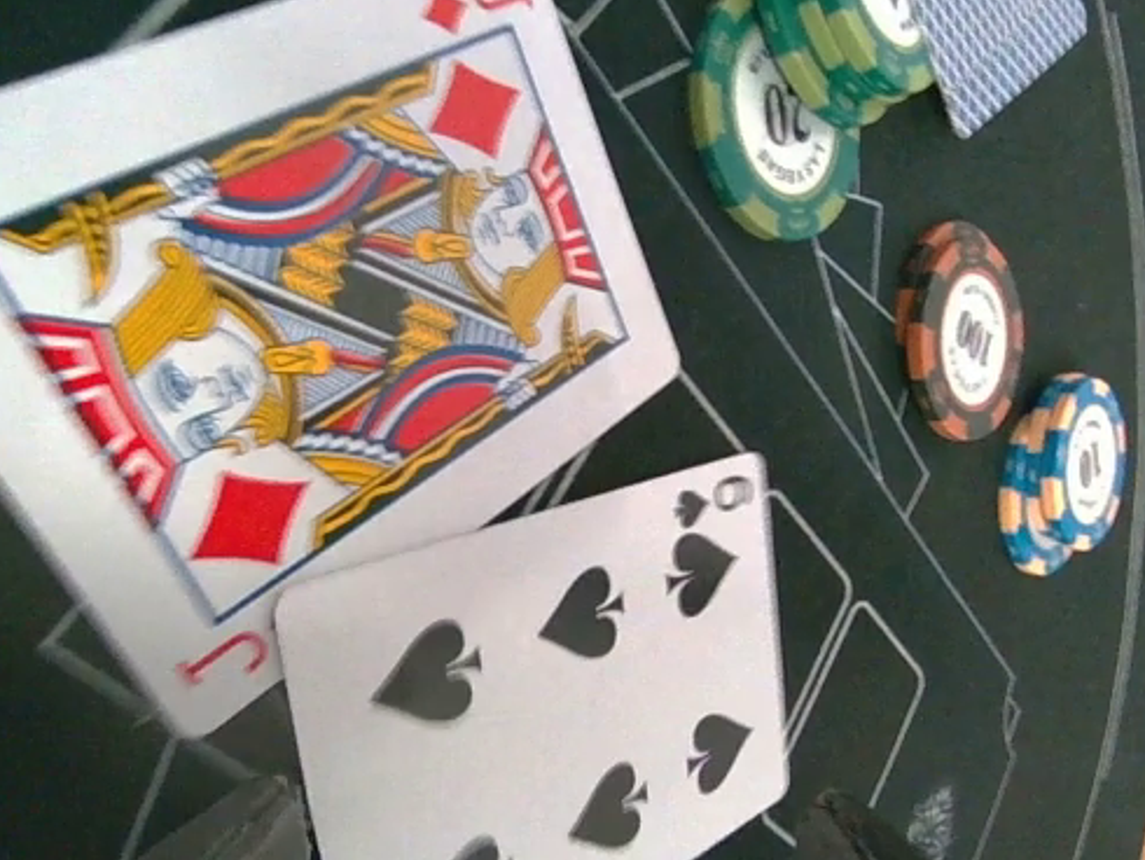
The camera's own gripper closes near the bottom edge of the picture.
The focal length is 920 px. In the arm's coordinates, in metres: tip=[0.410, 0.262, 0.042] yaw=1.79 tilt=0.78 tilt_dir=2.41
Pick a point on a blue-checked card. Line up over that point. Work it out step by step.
Blue-checked card: at (1003, 12)
Where the gripper would land: (435, 775)
Error right in the picture ≈ 0.120 m
Error up in the picture ≈ 0.129 m
Picture right, in the arm's axes = (cos(yaw), sin(yaw)) = (cos(1.79), sin(1.79)) = (-0.217, 0.976)
Picture up, in the arm's axes = (-sin(yaw), cos(yaw)) = (-0.976, -0.217)
Move = error right × picture right + error up × picture up = 0.120 × (-0.217, 0.976) + 0.129 × (-0.976, -0.217) = (-0.152, 0.089) m
Goal = tip + move = (0.410, 0.262) + (-0.152, 0.089) = (0.258, 0.351) m
Distance to move = √((-0.152)² + 0.089²) = 0.176 m
Lined up before moving (within 0.02 m)? 0.176 ≥ 0.02, so no
